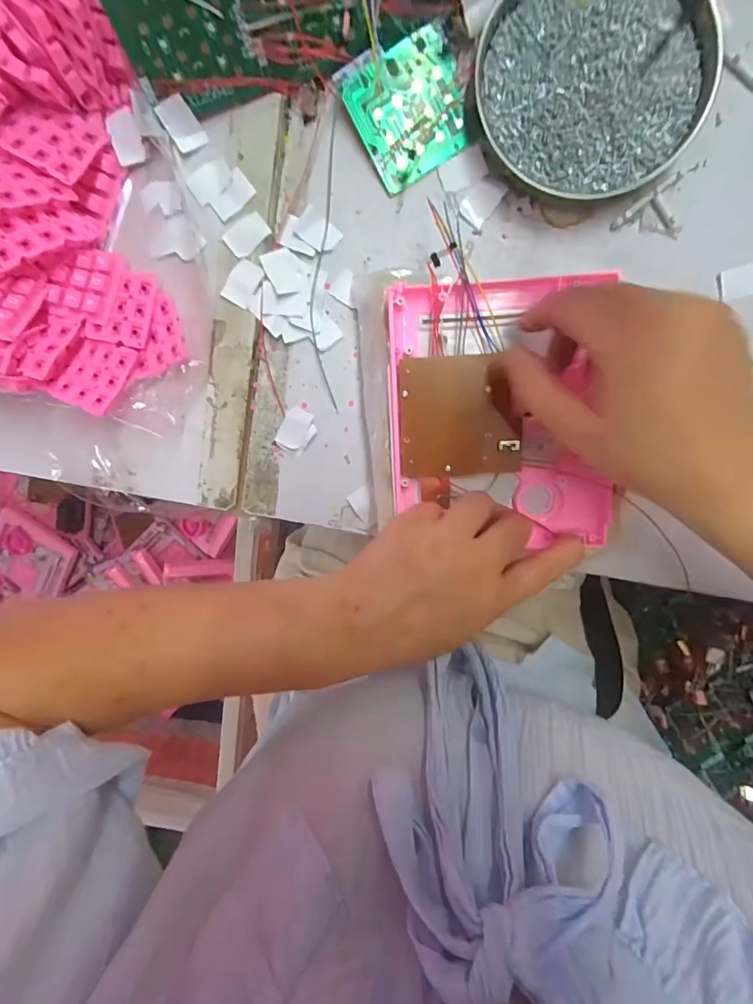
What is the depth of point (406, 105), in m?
0.296
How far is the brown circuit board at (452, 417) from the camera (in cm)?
28.8
